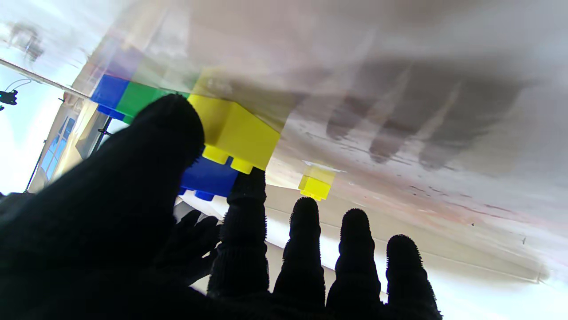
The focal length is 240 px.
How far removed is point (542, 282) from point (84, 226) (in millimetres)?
499

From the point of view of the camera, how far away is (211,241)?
1.012ft

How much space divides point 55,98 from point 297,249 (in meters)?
2.856

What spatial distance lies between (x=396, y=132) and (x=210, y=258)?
0.297m

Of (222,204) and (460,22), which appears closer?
(460,22)

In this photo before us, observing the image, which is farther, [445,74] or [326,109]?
[326,109]

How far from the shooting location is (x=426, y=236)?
0.404 metres

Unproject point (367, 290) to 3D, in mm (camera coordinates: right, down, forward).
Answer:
(41, 64, 123)

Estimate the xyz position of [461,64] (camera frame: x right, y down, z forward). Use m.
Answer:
(0.022, -0.013, 0.031)

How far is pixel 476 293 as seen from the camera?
1.166 ft

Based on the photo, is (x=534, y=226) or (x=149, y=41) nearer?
(x=149, y=41)

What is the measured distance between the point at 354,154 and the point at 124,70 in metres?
0.114

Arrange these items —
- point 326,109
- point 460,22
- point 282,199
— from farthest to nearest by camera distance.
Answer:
point 282,199 > point 326,109 > point 460,22

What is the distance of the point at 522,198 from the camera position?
7.2 cm

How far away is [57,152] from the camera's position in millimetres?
2136

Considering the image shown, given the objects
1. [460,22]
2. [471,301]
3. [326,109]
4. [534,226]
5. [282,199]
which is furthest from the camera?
[282,199]

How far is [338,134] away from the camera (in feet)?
0.268

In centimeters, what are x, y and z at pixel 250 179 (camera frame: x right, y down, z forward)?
(-2.0, 0.8, 12.9)

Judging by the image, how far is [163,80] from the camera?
0.336 ft

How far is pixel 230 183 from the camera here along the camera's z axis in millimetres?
130

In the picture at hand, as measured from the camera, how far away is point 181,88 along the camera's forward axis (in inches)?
4.19

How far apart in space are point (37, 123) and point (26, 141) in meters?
0.167
